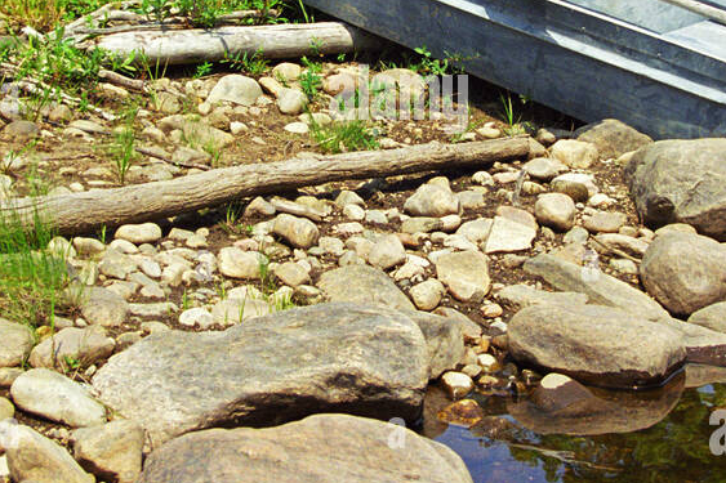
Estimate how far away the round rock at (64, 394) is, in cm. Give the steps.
Opposite edges: (11, 384), (106, 413)
Physical size ≈ 30.9 cm
Size in pixels = √((106 - 11)² + (413 - 384)²) = 99 px
Focal length ≈ 1110 px
Depth = focal length · physical size / size in pixels = 1110 · 30.9 / 99 = 346.5 cm
